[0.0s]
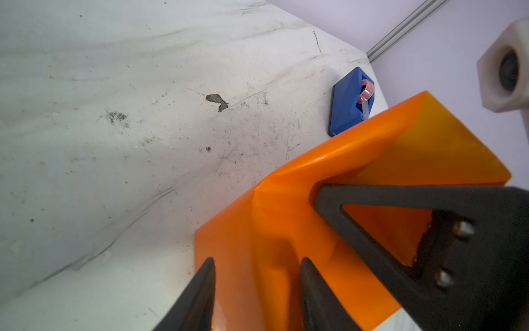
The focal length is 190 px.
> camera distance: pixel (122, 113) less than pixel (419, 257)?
No
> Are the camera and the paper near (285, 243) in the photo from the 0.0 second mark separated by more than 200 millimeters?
No
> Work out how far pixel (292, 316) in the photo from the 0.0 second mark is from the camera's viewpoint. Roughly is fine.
Roughly 85 millimeters
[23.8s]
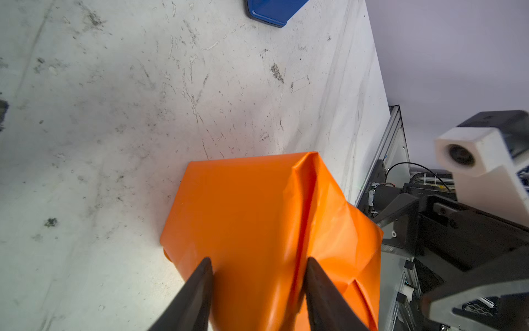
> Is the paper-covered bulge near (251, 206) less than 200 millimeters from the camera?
Yes
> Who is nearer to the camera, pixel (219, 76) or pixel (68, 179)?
Pixel (68, 179)
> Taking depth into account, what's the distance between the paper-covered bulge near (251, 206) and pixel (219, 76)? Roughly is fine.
Roughly 153 millimeters
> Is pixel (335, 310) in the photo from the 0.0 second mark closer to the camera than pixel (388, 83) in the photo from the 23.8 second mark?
Yes
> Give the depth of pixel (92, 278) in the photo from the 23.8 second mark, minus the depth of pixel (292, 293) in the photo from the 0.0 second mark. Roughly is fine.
52 millimeters
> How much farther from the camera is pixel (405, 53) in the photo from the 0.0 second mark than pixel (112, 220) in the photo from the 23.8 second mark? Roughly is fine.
453 millimeters
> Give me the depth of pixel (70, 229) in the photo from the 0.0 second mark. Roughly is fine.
Roughly 153 millimeters
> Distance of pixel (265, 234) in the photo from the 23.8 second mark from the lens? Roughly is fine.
Roughly 85 millimeters
